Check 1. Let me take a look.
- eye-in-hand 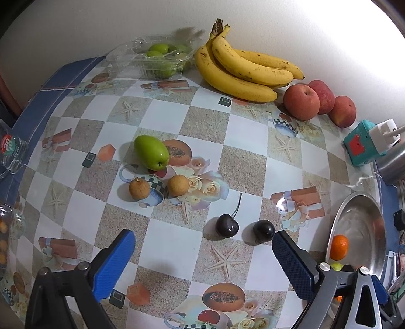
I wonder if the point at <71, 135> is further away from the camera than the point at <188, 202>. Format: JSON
{"result": true}

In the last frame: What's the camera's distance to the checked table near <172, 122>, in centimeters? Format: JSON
{"result_cm": 25}

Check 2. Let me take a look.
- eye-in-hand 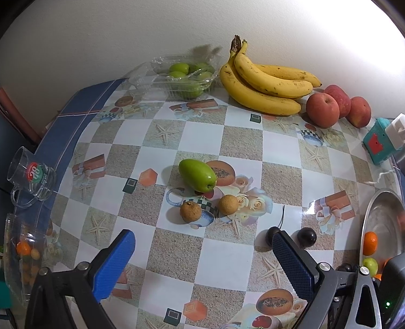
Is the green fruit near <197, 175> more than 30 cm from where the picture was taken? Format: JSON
{"result": false}

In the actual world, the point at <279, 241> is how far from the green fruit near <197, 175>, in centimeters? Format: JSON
{"result_cm": 13}

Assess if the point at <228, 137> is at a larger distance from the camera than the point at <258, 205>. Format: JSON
{"result": true}

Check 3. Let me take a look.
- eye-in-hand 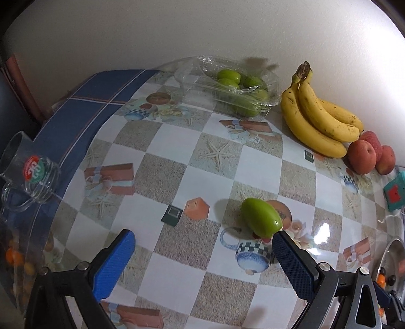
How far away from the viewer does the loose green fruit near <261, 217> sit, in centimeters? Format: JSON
{"result_cm": 17}

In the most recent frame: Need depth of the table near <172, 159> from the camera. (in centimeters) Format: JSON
{"result_cm": 23}

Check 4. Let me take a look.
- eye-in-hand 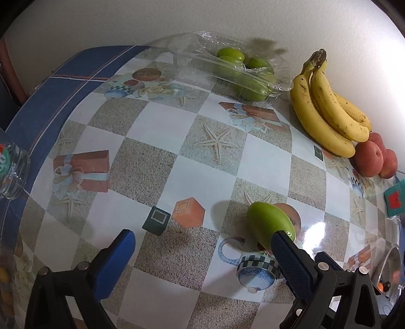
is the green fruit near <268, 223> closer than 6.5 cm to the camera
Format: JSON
{"result": false}

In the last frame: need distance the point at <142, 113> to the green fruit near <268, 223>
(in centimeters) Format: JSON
{"result_cm": 19}

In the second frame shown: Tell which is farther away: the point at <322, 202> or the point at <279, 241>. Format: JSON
{"result": "point at <322, 202>"}

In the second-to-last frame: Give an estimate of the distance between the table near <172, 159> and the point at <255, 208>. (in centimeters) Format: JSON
{"result_cm": 13}

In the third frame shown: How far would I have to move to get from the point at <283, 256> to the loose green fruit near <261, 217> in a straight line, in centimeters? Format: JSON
{"result_cm": 8}

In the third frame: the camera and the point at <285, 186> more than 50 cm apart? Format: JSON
{"result": false}

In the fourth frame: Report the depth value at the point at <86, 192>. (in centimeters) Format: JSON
{"result_cm": 15}

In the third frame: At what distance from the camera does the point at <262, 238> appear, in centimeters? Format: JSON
{"result_cm": 18}

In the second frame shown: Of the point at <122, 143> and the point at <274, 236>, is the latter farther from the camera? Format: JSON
{"result": false}

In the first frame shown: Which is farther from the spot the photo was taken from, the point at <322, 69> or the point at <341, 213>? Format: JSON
{"result": "point at <322, 69>"}

